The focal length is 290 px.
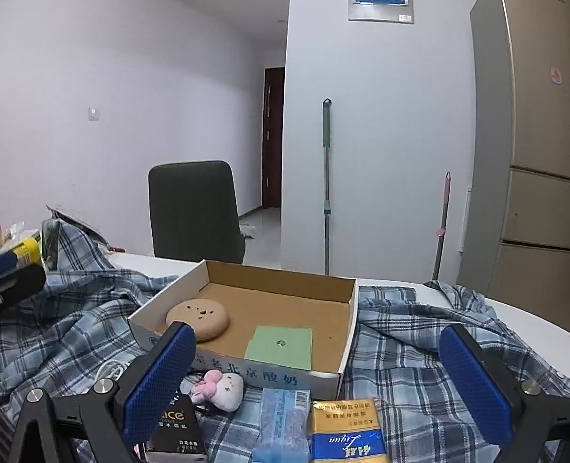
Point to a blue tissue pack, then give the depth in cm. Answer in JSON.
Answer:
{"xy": [283, 428], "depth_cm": 17.9}

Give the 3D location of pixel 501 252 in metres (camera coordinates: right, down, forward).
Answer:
(0.727, 0.068, 0.776)

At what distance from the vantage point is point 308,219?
1501 mm

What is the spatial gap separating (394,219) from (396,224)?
0.030 m

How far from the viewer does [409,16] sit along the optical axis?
1.042m

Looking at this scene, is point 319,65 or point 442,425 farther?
point 319,65

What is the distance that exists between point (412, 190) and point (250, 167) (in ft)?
9.833

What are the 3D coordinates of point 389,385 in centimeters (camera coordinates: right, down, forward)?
(10.3, 15.7, 24.8)

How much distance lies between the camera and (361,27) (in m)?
1.148

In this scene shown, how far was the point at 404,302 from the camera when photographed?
397mm

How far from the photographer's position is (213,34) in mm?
2542

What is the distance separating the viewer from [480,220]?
100.6 cm

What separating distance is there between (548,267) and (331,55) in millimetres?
1352

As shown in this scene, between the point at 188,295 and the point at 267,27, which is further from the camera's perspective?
the point at 267,27

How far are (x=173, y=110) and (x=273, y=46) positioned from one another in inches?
85.72

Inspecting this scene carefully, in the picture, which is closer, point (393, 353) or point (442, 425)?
point (442, 425)

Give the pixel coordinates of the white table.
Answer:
(564, 340)

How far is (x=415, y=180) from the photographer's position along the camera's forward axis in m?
1.268

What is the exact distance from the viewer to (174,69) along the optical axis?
2.168 m
